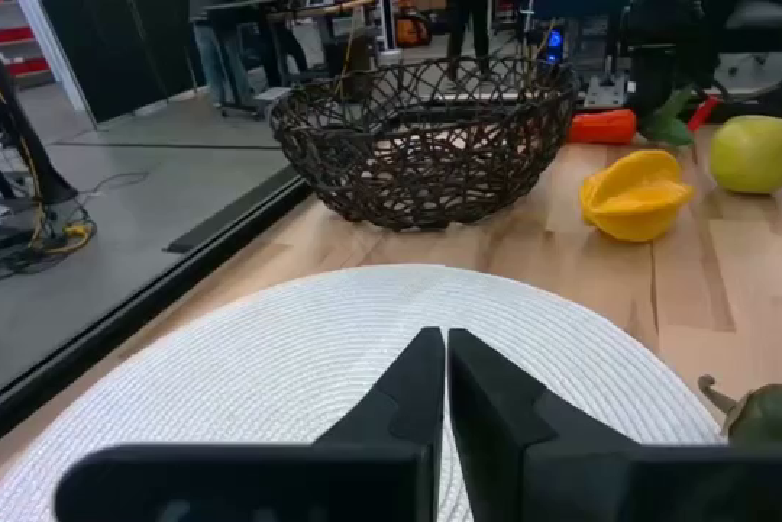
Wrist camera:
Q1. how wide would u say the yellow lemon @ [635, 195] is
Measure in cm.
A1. 8.7cm

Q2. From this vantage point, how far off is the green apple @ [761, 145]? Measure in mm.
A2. 421mm

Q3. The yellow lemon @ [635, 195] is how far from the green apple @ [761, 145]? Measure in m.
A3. 0.147m

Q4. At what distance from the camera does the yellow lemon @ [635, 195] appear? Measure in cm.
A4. 38.6cm

